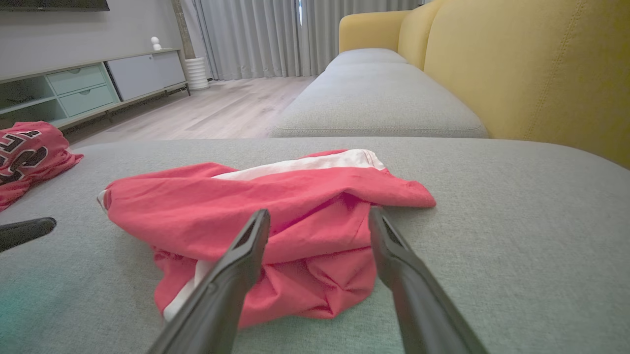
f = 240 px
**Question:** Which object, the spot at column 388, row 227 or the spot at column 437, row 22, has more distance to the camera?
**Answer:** the spot at column 437, row 22

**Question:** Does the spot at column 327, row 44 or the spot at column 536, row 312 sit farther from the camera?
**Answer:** the spot at column 327, row 44

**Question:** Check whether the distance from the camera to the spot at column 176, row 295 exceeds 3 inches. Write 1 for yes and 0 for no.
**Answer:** 1

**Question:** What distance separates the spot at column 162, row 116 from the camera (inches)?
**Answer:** 83.5 inches

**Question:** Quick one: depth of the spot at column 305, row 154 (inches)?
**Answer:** 13.9 inches

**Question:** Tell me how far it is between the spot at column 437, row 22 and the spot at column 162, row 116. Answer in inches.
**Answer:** 85.8 inches

